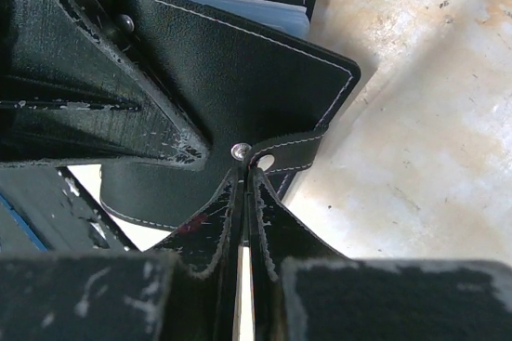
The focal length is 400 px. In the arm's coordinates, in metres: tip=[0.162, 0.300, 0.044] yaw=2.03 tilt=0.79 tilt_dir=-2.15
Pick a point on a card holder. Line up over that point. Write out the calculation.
Card holder: at (261, 85)
Where the gripper would land: (280, 155)
Error right in the picture ~ 0.006 m, ignoring height (the point only appears left of the landing spot because of the viewpoint)
Error up in the picture ~ 0.034 m
Picture right, in the arm's axes = (cos(yaw), sin(yaw)) = (cos(2.03), sin(2.03)) = (-0.443, 0.896)
Picture up, in the arm's axes = (-sin(yaw), cos(yaw)) = (-0.896, -0.443)
Move = error right * picture right + error up * picture up = 0.006 * (-0.443, 0.896) + 0.034 * (-0.896, -0.443) = (-0.033, -0.010) m
Goal = tip + move = (0.162, 0.300) + (-0.033, -0.010) = (0.129, 0.290) m
Length of the move = sqrt((-0.033)**2 + (-0.010)**2) = 0.034 m
Lined up before moving (within 0.02 m)? 0.034 >= 0.02, so no
